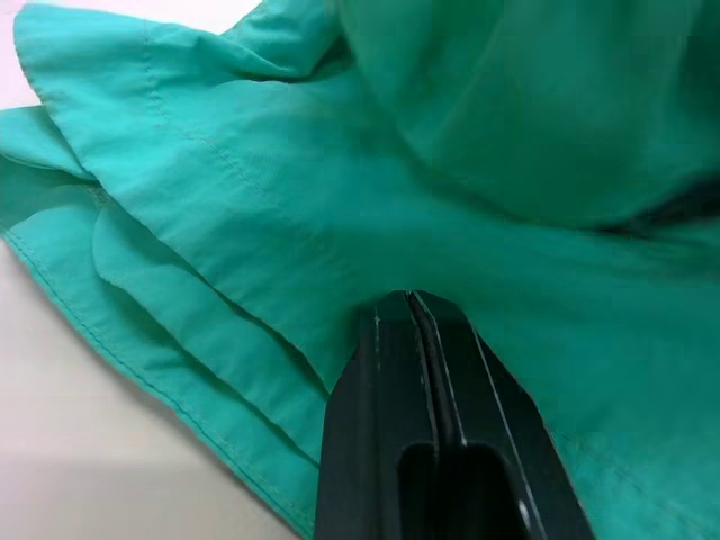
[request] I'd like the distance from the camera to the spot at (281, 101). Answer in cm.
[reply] 11.8
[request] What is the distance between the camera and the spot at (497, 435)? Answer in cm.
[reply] 5.7
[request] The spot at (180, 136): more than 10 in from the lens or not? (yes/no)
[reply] No
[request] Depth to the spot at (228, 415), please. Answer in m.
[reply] 0.084
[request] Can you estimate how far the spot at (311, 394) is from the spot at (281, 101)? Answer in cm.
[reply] 7.7
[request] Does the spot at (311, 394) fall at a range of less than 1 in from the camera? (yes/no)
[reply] No
